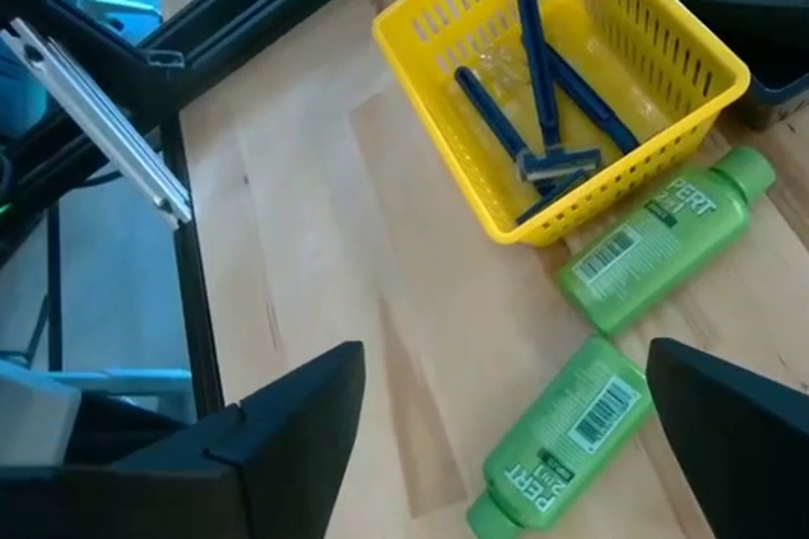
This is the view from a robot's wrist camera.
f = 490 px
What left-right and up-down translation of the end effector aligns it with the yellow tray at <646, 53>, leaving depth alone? Move 7.3 cm right and 7.1 cm up to align with the yellow tray.
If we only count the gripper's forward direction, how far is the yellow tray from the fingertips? 15.7 cm in the pointing direction.
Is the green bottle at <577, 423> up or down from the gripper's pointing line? In the gripper frame, the vertical direction toward the green bottle at <577, 423> is down.
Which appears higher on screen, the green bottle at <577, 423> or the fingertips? The fingertips are higher in the image.
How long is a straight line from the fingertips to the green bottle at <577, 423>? My estimate: 10.3 cm.
